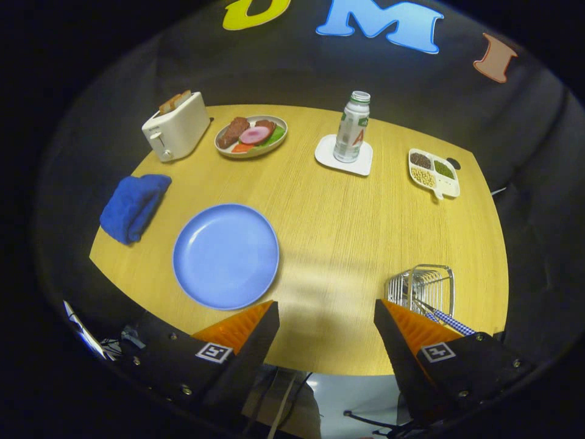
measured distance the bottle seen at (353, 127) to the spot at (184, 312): 20.0 inches
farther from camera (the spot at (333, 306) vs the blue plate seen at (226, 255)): The blue plate seen at (226, 255)
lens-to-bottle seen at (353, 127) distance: 13.6 inches
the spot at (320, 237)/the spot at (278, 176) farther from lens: The spot at (278, 176)
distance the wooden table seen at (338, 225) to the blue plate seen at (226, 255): 8.3 inches
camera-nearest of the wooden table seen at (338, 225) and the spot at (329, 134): The wooden table seen at (338, 225)
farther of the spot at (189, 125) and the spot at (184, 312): The spot at (189, 125)
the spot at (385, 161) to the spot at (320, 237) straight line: 11.6 inches
